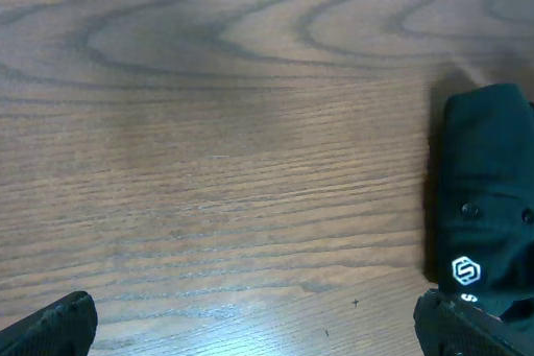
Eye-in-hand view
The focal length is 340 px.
What is the fingertip distance to the small button at (529, 214) in millimetres? 299 millimeters.
Looking at the image, how far left or right of the fingertips is the black garment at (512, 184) in millimetres? Right 218 millimeters.
What advance is still needed to bring the fingertips level with the black garment in millimetres? 188 millimeters.
